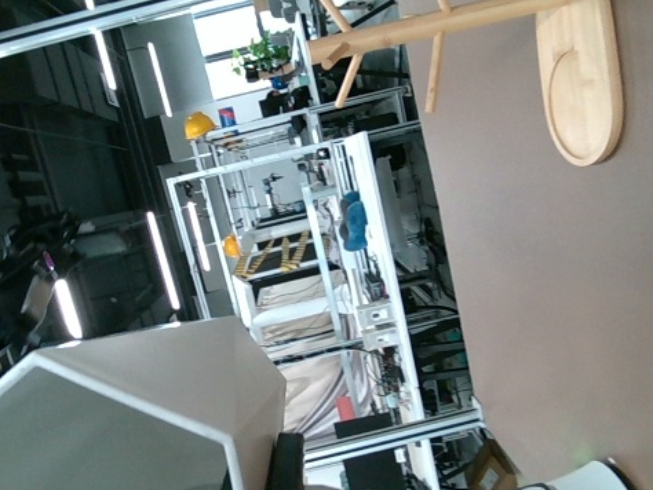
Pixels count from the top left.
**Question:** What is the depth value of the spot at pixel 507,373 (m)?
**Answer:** 1.125 m

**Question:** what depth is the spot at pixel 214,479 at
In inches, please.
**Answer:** 7.6 in

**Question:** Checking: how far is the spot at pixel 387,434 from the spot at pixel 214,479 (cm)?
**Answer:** 137.2 cm

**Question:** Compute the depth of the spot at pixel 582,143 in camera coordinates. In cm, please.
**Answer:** 61.8 cm

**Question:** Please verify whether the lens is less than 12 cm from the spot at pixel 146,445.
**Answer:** no

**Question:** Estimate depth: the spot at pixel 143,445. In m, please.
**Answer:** 0.180 m

